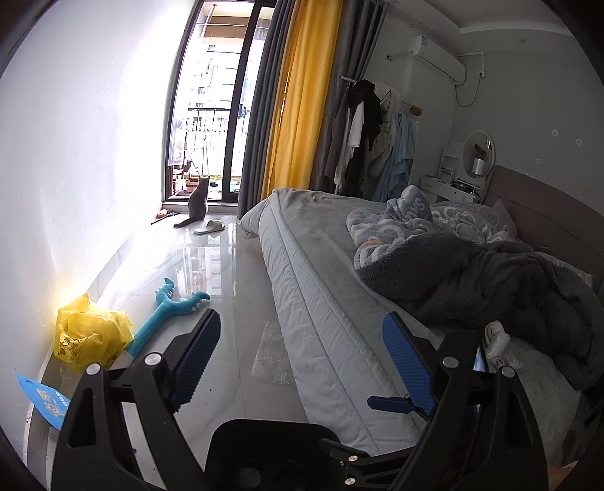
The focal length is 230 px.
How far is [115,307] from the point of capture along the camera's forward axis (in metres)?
0.774

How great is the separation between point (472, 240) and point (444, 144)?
2197 millimetres

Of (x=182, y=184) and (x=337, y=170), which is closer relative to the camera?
(x=337, y=170)

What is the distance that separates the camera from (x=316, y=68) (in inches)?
58.24

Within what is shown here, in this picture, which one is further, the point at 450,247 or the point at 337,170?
the point at 337,170

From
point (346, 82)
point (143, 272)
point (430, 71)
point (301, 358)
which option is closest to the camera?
point (301, 358)

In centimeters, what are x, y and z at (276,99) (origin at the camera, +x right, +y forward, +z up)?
(-18.5, 150.6, 115.2)

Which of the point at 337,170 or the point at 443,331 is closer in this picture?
the point at 443,331

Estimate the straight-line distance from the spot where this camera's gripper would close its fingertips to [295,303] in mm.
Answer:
429

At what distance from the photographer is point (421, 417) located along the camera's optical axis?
205 mm

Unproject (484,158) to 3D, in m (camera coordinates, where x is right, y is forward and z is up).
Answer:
(1.946, 1.730, 0.975)

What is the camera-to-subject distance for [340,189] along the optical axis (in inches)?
73.27

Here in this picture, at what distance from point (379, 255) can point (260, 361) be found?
0.581 m

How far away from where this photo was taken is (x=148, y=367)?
0.066 metres

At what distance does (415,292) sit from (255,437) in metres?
0.382

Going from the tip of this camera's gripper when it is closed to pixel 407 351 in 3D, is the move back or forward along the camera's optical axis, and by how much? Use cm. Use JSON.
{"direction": "back", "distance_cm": 4.4}

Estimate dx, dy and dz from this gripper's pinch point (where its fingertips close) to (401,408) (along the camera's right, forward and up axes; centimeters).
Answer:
(10.6, 5.4, -13.1)

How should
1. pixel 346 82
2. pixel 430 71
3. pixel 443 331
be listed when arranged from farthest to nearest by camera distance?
pixel 430 71 > pixel 346 82 > pixel 443 331

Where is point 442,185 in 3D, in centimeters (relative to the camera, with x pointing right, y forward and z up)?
(149.5, 205.2, 68.6)

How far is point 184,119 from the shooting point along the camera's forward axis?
5.802 ft

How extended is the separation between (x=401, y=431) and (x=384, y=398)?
0.219 feet

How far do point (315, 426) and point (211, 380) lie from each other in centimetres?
45.7

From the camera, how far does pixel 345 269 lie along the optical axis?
524 mm

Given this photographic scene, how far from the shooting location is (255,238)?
1631mm

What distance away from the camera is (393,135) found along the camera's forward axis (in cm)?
175.7

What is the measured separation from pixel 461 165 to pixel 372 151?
44.39 inches

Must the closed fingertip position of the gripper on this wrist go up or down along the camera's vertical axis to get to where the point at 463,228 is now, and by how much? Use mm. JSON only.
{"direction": "up", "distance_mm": 119}
